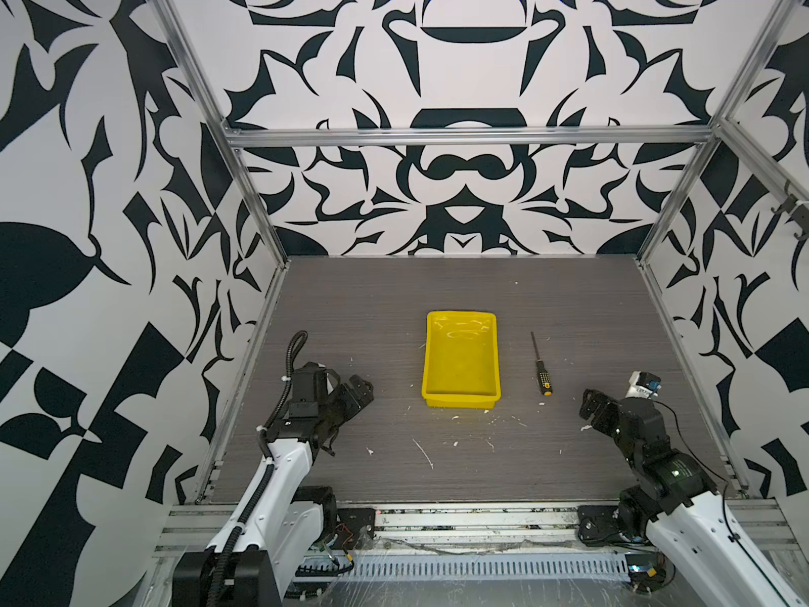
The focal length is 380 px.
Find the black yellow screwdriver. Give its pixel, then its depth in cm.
(545, 381), 93.4 cm
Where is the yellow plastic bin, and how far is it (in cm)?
(460, 346), 102.1 cm
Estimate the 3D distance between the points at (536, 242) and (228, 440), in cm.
101.5
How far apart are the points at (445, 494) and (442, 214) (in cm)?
75.5
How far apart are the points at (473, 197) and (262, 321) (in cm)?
72.6
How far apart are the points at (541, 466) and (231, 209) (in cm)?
102.4
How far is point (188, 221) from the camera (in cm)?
84.4
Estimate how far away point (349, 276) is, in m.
1.265
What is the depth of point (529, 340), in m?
1.042
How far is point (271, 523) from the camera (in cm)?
47.7
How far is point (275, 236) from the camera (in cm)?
120.5
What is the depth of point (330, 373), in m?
0.706
